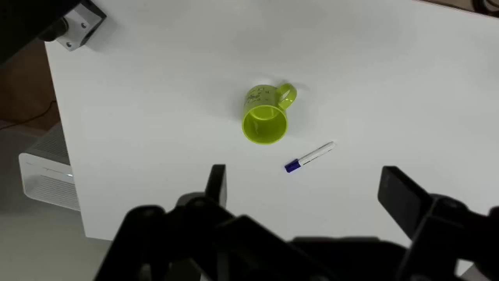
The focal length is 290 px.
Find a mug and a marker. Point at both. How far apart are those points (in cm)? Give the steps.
Mug: pixel (267, 102), depth ≈ 51.9 cm
Marker: pixel (298, 162), depth ≈ 68.5 cm
Offset across the image ≈ 14.8 cm
Depth offset = 68.5 − 51.9 = 16.6 cm
Distance = √(offset across the image² + depth offset²) = √(14.8² + 16.6²) = 22.2 cm
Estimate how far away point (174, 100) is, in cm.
62.1
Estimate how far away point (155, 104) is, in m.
0.627
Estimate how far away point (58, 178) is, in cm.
107.3
